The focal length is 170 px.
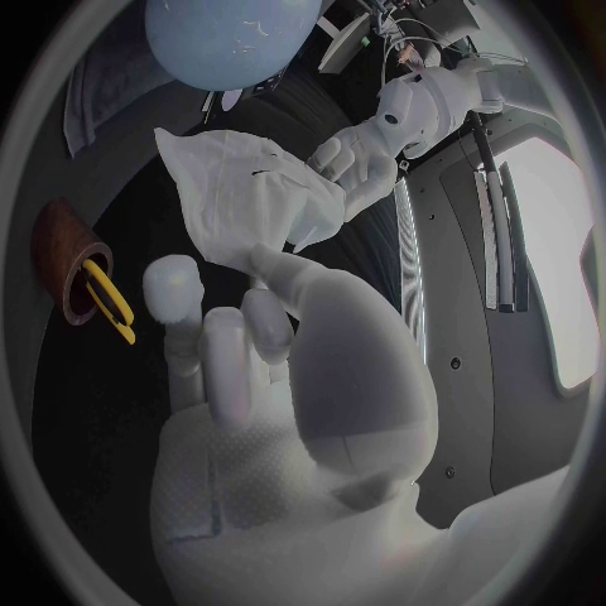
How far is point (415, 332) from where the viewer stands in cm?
138.7
